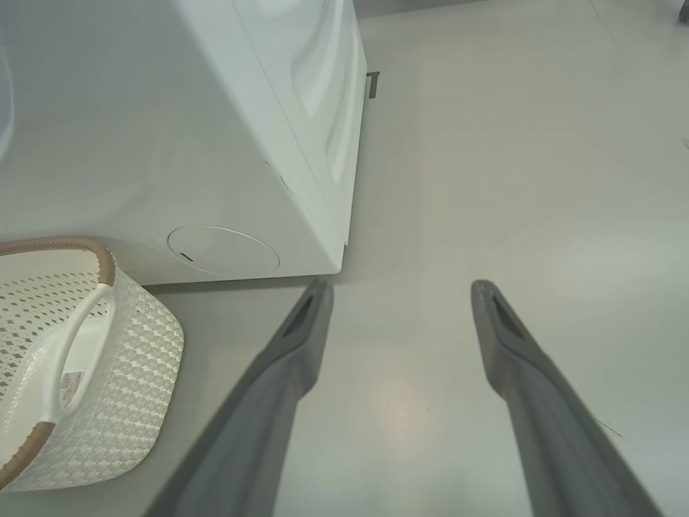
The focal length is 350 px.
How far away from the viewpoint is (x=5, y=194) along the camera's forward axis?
33.2 cm

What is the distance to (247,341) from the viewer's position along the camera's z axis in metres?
0.438

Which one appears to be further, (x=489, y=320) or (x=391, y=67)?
(x=391, y=67)

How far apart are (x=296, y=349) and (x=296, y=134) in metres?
0.273

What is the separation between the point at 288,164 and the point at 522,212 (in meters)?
0.305

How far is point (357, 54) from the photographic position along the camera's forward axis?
63.8 centimetres

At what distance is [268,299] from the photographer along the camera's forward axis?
0.464 m

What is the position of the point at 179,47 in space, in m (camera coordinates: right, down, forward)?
(-0.091, -0.117, 0.212)

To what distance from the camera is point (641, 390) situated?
11.24 inches

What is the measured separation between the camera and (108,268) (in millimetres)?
339

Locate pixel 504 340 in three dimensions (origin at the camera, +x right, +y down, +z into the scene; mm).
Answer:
(40, 21, 83)

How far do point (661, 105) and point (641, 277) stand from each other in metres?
0.319

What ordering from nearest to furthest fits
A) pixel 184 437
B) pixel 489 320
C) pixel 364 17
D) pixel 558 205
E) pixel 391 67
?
1. pixel 489 320
2. pixel 184 437
3. pixel 558 205
4. pixel 391 67
5. pixel 364 17

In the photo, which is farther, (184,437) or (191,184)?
(184,437)

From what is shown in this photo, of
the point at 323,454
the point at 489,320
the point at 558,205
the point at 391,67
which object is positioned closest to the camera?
the point at 489,320

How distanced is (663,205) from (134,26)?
53.4 centimetres

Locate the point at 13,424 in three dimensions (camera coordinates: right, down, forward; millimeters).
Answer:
(-415, 208, 448)

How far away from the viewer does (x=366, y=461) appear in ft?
1.058

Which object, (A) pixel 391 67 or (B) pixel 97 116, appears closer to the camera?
(B) pixel 97 116

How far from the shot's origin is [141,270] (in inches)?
17.40

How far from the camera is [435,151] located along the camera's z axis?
1.798ft

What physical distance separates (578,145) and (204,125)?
1.598 ft

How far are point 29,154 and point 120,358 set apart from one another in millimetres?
181
